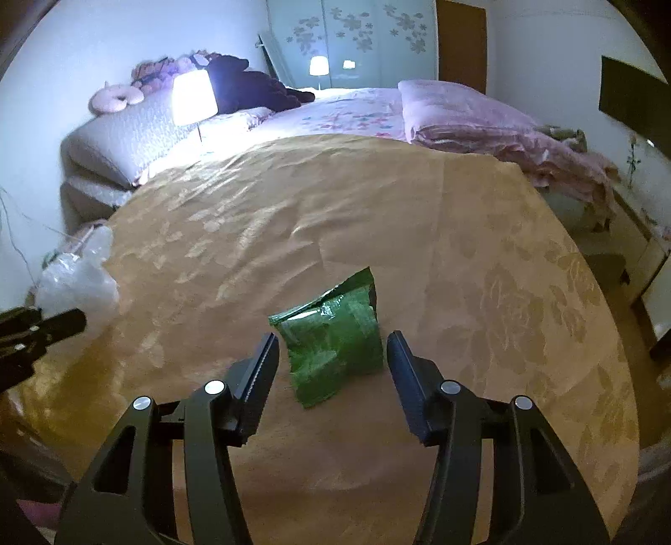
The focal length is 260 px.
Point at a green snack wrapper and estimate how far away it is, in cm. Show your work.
Position in the image: (331, 331)
Opposite edges: (315, 300), (355, 377)
Size in pixels = sqrt((355 - 315)**2 + (377 - 300)**2) = 87 px
Actual size ~ 4.3 cm
Depth = focal length * actual size / size in pixels = 260 * 4.3 / 87 = 12.9 cm
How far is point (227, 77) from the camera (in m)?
1.130
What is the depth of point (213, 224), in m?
0.223
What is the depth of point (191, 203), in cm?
25.7
